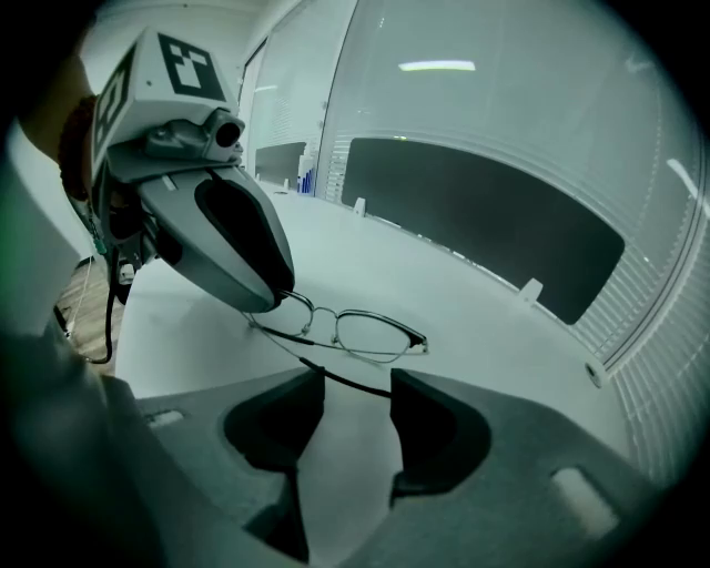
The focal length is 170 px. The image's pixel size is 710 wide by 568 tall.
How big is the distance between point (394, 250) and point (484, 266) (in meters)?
0.233

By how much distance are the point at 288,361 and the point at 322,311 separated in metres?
0.065

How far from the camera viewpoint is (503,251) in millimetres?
308

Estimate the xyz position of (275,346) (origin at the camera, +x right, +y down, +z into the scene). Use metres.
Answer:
(-0.072, 0.057, 0.136)

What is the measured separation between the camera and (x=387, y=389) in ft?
0.400

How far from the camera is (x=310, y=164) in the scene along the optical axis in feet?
2.010

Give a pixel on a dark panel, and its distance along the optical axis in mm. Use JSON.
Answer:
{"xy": [488, 223], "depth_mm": 310}

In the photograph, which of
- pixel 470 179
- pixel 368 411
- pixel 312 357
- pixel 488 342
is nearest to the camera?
pixel 368 411

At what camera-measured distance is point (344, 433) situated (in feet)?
0.300

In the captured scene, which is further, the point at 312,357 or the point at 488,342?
the point at 488,342

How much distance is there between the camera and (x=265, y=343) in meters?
0.136

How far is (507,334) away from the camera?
7.69 inches

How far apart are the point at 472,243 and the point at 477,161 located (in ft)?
0.628

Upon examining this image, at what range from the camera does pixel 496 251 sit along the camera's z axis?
1.045 ft

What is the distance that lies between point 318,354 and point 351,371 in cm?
3.2

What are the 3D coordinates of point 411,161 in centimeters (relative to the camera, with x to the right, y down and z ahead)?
(14.6, -32.1, 37.7)

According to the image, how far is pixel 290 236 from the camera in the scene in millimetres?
323

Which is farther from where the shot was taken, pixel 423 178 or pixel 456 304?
pixel 423 178
